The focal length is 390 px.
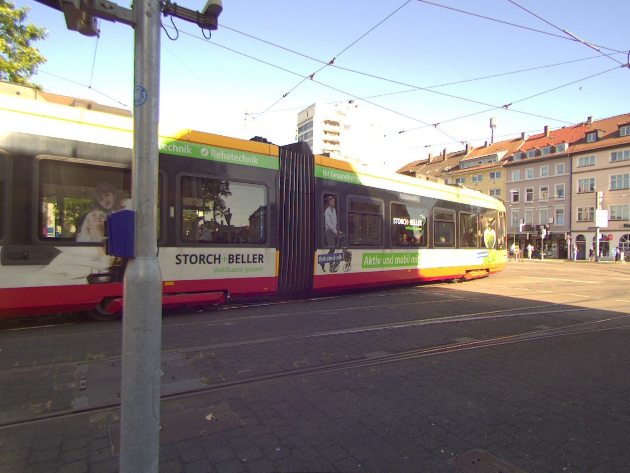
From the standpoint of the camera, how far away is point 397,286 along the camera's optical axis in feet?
37.9

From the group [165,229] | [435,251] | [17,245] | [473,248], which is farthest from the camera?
[473,248]

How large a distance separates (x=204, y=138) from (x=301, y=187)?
92.7 inches

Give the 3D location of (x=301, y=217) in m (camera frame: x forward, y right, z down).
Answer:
(8.57, -0.31, -0.41)

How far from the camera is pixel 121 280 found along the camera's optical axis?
625cm

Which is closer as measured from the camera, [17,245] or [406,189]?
[17,245]

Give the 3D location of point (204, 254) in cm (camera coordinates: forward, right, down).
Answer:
(707, -202, 32)

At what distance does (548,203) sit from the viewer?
189ft

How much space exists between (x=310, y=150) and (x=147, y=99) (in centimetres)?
797

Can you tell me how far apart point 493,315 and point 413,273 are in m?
4.37

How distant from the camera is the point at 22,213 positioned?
5.47 m

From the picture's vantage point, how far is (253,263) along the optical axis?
302 inches

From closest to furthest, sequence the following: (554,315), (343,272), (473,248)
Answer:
(554,315) < (343,272) < (473,248)

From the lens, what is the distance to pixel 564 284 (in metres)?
13.0

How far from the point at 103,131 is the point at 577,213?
206 ft

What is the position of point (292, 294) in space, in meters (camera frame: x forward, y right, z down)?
(9.54, -0.56, 1.38)

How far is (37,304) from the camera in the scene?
18.4 ft

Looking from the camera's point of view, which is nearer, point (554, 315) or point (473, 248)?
point (554, 315)

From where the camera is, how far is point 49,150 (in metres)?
5.64

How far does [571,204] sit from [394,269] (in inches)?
2198

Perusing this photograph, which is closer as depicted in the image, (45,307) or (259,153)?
(45,307)

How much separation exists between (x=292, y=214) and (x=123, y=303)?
11.9ft

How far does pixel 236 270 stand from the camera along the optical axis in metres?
7.47
